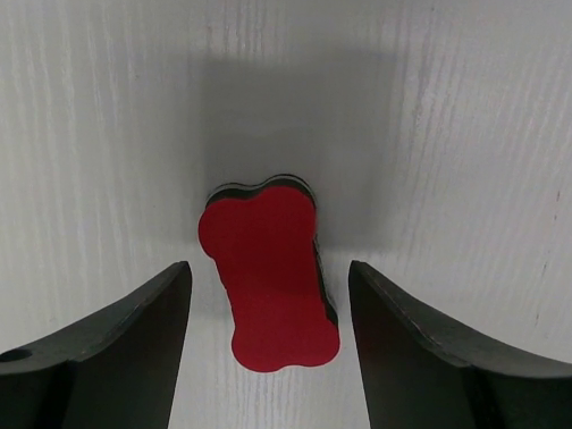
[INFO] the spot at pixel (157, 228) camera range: 0.169 m
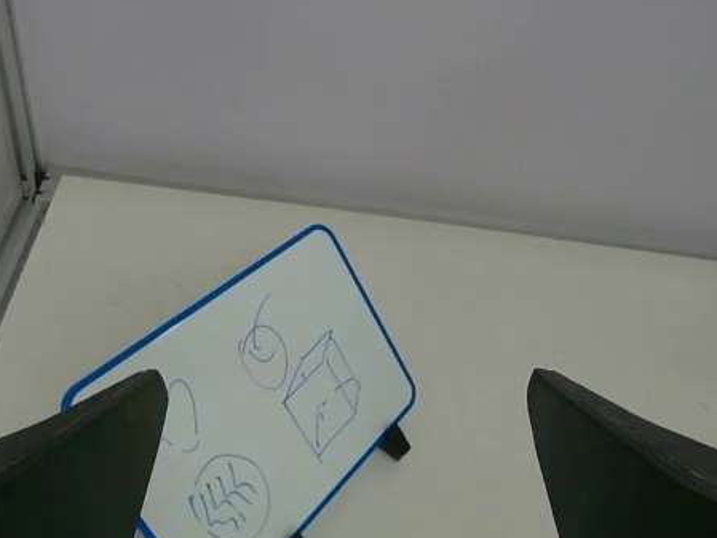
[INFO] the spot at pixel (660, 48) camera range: 0.760 m
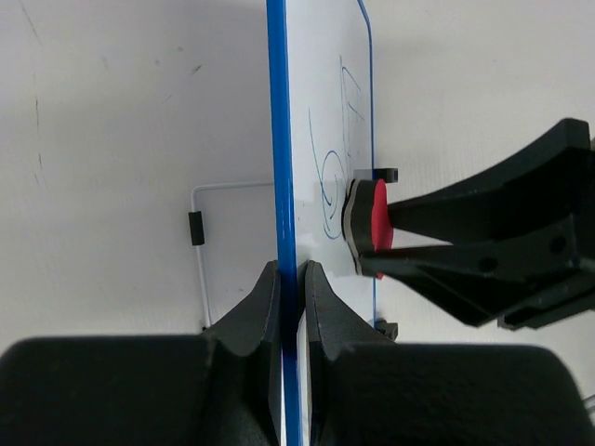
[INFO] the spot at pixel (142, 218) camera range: 0.277 m
